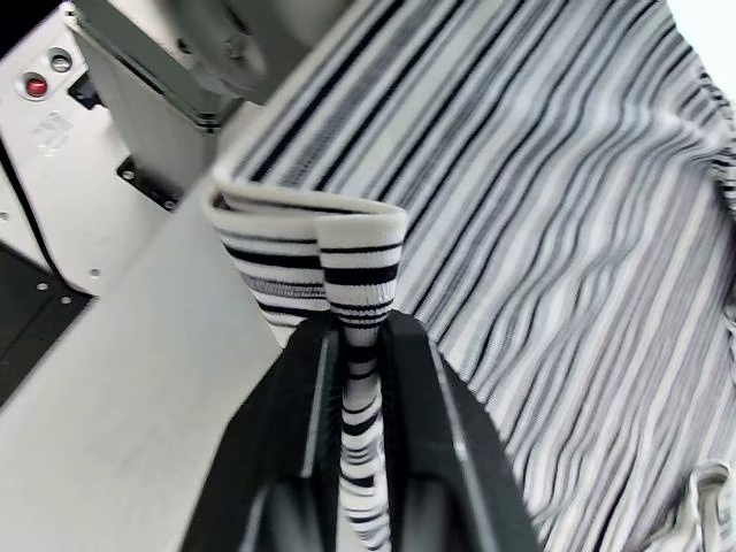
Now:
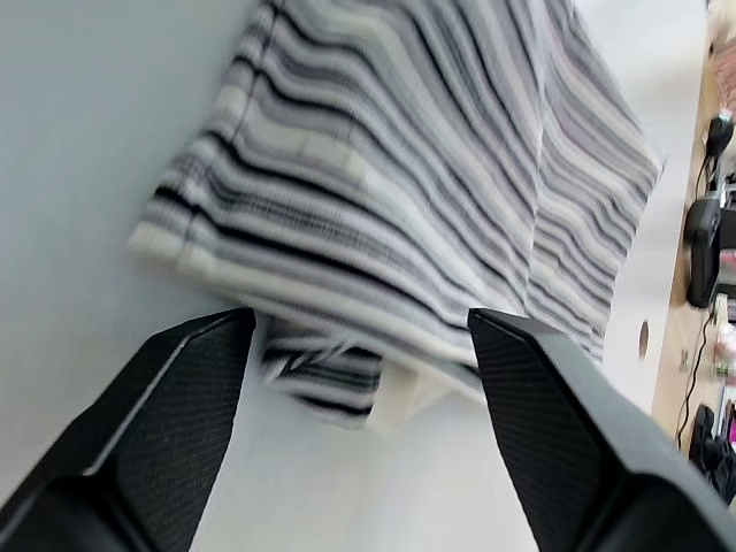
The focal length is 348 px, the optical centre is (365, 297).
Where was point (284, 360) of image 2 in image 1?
moved
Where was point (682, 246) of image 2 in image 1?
out of view
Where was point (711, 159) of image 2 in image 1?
out of view
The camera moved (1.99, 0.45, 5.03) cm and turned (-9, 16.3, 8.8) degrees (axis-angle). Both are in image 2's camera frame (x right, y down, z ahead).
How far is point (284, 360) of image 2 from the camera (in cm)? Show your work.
Match in image 1: it moved, so can't triangulate
Depth ≈ 10.2 cm
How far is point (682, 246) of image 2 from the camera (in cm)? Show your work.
Match in image 1: out of view, so can't triangulate
Depth ≈ 56.6 cm
